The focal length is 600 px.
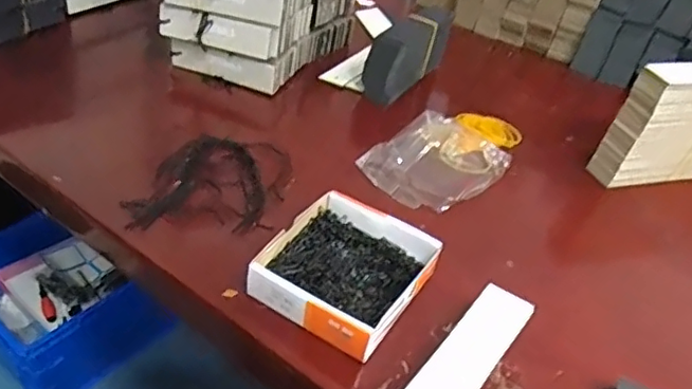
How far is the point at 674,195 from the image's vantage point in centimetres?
63.6

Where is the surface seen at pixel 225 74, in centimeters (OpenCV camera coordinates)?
(-13.0, -12.8, 63.7)

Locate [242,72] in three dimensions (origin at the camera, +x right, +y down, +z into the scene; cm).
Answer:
(-11.1, -12.9, 63.3)

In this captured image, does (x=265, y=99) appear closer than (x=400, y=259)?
No

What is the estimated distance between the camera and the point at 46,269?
1.106 meters

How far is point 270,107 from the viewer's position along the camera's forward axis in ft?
2.158

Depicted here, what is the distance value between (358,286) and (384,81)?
0.282 meters

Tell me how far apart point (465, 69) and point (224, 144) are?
411 millimetres

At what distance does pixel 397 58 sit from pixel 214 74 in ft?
0.630

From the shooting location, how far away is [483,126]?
0.646 metres

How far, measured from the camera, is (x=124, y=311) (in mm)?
1058

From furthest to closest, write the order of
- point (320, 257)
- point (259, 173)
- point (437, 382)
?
point (259, 173)
point (320, 257)
point (437, 382)

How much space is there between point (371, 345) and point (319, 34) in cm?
42.2

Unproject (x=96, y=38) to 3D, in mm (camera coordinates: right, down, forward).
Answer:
(-327, -205, 755)

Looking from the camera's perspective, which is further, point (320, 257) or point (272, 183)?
point (272, 183)

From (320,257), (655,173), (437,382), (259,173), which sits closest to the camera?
(437,382)

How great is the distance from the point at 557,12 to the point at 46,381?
39.85 inches

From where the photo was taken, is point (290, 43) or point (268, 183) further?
point (290, 43)

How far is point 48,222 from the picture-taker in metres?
1.116

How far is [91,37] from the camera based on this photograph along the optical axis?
2.438 feet

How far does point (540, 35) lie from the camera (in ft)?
2.671

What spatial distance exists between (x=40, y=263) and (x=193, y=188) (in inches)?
30.77

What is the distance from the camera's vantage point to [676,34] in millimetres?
732
